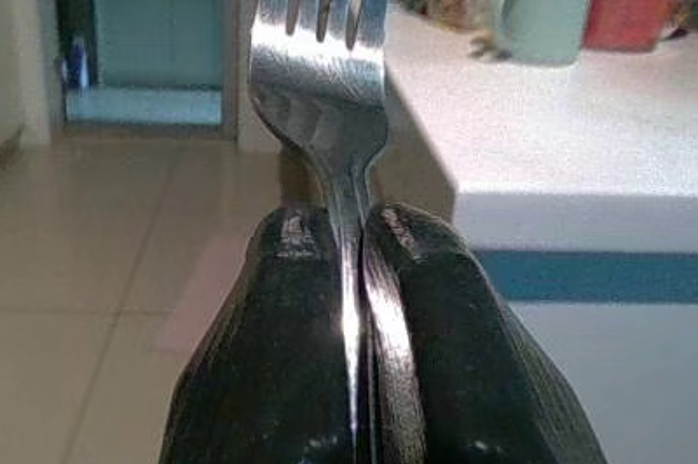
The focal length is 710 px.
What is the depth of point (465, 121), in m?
0.46
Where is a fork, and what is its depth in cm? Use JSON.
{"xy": [316, 67], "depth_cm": 12.6}
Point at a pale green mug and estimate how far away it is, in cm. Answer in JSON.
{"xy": [541, 0], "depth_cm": 59.3}
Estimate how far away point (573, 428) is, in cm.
6.1
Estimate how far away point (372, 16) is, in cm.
13.4
